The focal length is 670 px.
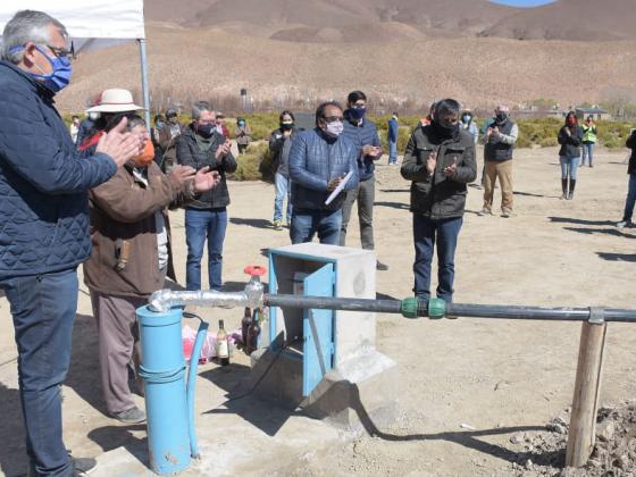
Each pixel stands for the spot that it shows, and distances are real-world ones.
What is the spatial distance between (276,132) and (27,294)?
28.3 ft

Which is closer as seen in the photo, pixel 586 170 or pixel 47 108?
pixel 47 108

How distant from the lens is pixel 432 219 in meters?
5.87

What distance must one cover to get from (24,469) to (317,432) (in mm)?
1662

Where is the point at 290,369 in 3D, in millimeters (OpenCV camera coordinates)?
(-179, 844, 4284)

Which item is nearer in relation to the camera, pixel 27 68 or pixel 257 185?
pixel 27 68

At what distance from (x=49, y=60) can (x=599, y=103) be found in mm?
85286

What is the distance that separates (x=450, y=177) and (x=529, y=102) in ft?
257

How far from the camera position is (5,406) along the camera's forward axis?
15.1 feet

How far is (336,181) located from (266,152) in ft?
40.2

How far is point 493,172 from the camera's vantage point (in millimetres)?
11862

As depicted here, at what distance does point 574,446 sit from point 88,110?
134 inches

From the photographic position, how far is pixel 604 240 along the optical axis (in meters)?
10.0

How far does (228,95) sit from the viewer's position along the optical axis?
7531 centimetres

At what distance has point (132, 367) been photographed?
183 inches

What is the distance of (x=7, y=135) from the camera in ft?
9.05

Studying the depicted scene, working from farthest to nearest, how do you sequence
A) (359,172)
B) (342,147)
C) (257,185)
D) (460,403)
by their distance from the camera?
1. (257,185)
2. (359,172)
3. (342,147)
4. (460,403)

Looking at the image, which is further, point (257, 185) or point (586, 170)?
point (586, 170)

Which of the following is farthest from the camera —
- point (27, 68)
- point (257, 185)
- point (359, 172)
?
point (257, 185)

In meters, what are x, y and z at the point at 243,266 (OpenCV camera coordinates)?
(-0.94, 0.35, 8.41)

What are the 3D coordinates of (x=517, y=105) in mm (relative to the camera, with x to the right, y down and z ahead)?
(23604, -15798, 78534)

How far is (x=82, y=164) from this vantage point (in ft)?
9.61

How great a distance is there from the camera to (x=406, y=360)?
5.30 metres
